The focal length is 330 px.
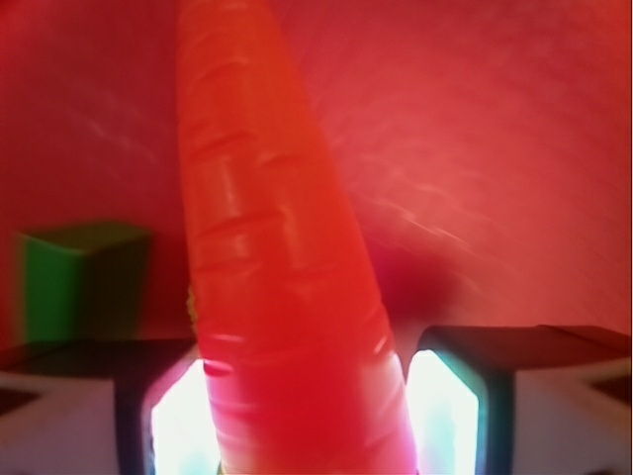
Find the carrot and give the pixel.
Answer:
[278,257]

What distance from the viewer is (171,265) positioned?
0.340 feet

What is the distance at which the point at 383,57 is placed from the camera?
0.307 feet

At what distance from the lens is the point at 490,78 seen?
0.096 metres

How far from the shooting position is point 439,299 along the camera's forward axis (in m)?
0.107

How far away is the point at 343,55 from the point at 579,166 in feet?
0.280

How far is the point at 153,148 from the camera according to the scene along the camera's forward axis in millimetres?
98

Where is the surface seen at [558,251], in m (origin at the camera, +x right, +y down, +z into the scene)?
(0.087, 0.003, 0.105)

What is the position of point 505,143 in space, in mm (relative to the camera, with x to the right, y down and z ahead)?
(65, -31, 99)

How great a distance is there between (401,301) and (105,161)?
104 millimetres

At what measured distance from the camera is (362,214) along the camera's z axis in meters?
0.102

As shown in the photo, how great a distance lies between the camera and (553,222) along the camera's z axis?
0.340 ft

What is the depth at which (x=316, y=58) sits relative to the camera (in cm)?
9.4

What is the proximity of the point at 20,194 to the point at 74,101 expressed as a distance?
0.117 feet

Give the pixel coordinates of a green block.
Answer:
(60, 287)
